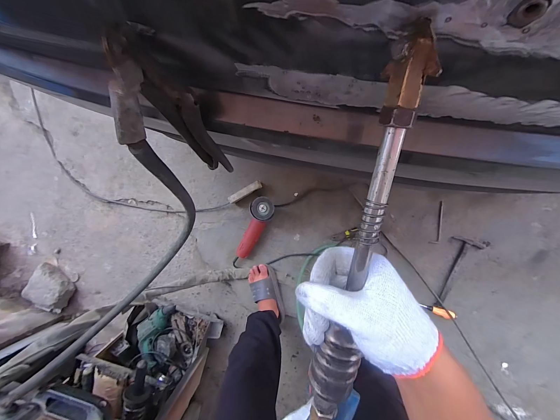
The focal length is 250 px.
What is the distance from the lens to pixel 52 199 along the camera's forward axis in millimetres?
1182

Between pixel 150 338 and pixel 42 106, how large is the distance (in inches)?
45.32

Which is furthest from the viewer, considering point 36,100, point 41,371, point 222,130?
point 36,100

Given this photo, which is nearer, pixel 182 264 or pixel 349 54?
pixel 349 54

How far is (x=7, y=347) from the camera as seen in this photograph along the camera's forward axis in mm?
1014

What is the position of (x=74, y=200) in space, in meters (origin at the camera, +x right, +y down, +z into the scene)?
(-0.975, -0.045, 1.173)

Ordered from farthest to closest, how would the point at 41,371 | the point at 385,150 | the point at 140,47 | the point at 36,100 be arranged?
the point at 36,100 → the point at 41,371 → the point at 140,47 → the point at 385,150

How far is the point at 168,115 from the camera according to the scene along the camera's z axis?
28.7 centimetres

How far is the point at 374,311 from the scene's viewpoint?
0.194 m

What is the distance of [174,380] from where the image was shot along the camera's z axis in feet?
3.410

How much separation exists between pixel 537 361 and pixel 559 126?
1.250 m

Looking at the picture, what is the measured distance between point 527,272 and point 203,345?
133.6 cm

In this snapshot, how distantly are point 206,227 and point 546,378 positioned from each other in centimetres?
152.3

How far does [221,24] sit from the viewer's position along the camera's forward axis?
186 mm

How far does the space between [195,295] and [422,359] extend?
1.133 meters

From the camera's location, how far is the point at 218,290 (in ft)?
3.767

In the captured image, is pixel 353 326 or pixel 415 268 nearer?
pixel 353 326

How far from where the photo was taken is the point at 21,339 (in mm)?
1055

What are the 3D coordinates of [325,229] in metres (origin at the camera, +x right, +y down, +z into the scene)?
(0.195, 0.083, 1.064)

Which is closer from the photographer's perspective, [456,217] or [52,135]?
[456,217]

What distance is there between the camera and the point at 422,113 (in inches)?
10.02

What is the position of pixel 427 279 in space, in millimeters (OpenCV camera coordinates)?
(608, 289, 1021)

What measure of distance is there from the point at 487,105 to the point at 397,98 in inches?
4.42
